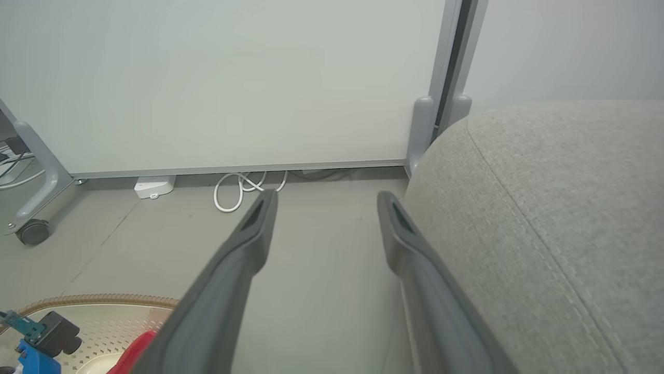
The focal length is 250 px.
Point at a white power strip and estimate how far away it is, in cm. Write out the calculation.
Pixel: (153, 187)
Endpoints: (134, 188), (173, 186)
Span in the image = sqrt((173 - 134)^2 + (188 - 186)^2) = 39 px
Physical span ≈ 10.0 cm
Distance from the camera = focal length * physical span / span in the image = 250 * 10.0 / 39 = 64.1 cm
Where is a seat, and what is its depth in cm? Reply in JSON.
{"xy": [560, 208], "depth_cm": 14.6}
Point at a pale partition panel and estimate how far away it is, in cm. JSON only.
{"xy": [233, 78], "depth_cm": 50.2}
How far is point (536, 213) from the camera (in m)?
0.152
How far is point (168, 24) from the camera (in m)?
0.438
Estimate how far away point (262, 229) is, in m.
0.085
